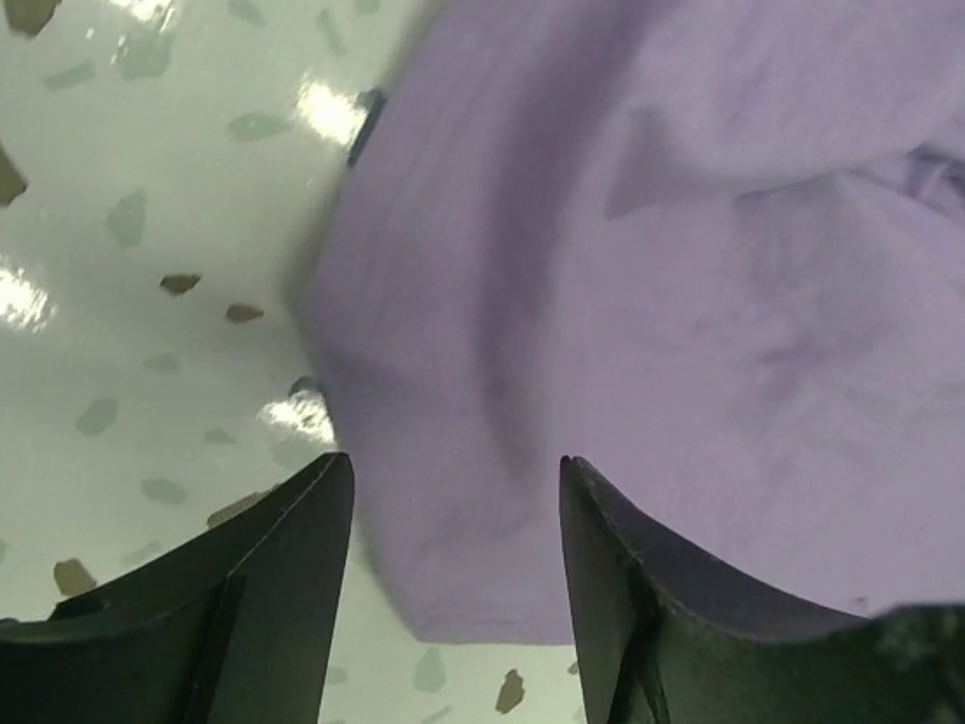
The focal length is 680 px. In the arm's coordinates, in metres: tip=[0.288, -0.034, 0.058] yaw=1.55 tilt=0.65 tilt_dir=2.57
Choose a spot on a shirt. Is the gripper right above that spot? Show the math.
Shirt: pixel (707, 246)
Spot straight below the gripper: (391, 390)
Offset right in the picture ≈ 0.107 m
Offset up in the picture ≈ 0.036 m
Picture right, in the arm's axes = (cos(yaw), sin(yaw)) = (cos(1.55), sin(1.55)) = (0.021, 1.000)
Picture up, in the arm's axes = (-sin(yaw), cos(yaw)) = (-1.000, 0.021)
Move = offset right * picture right + offset up * picture up = 0.107 * (0.021, 1.000) + 0.036 * (-1.000, 0.021) = (-0.034, 0.108) m
Goal = tip + move = (0.288, -0.034) + (-0.034, 0.108) = (0.254, 0.074) m
Length of the move = sqrt((-0.034)^2 + 0.108^2) = 0.113 m
Lined up (within 0.02 m)? 0.113 >= 0.02, so no
